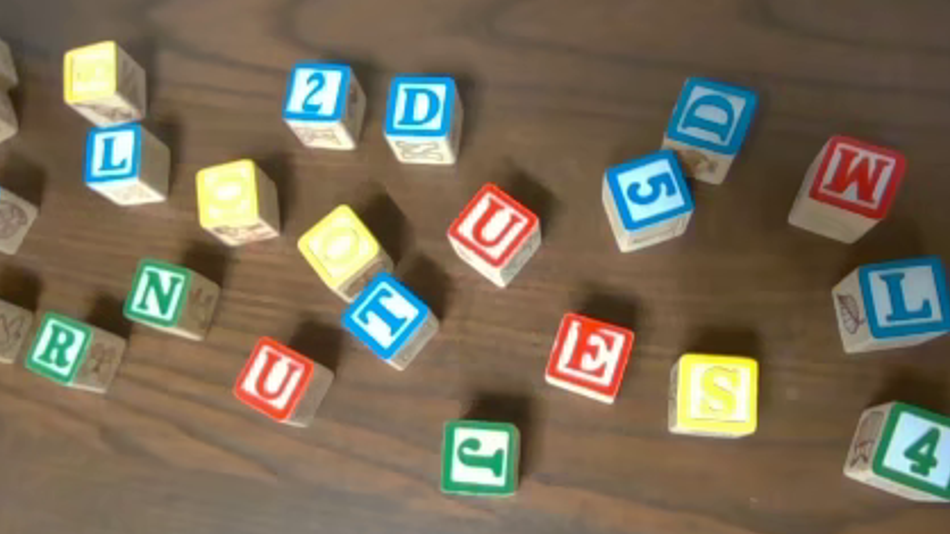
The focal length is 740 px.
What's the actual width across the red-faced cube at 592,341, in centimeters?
2.9 centimeters

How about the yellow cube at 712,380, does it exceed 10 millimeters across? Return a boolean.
True

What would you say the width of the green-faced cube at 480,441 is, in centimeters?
3.1 centimeters

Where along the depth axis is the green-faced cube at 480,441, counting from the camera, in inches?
12.2 inches

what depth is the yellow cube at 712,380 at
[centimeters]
29.4 centimeters

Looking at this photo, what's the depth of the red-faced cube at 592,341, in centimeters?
30.7 centimeters

